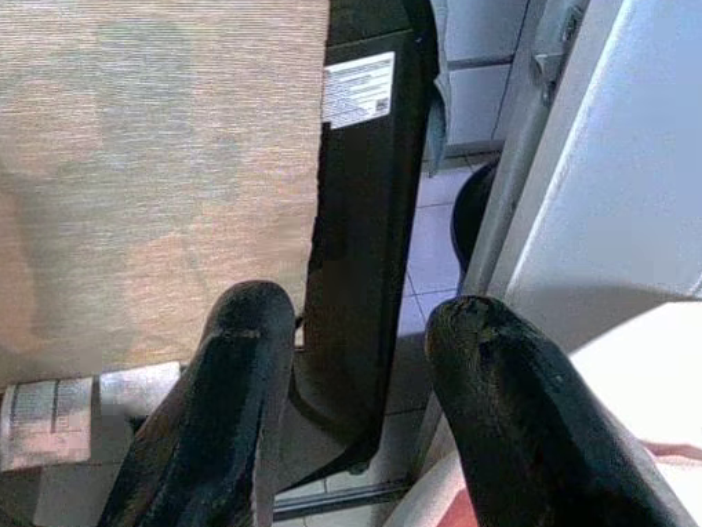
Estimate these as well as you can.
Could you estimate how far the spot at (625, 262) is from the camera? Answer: roughly 31.7 cm
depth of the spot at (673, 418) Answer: roughly 30.4 cm
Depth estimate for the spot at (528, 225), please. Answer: roughly 39.0 cm
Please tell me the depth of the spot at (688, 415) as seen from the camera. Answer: roughly 30.2 cm
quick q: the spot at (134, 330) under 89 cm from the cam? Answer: yes
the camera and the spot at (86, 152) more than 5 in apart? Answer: yes
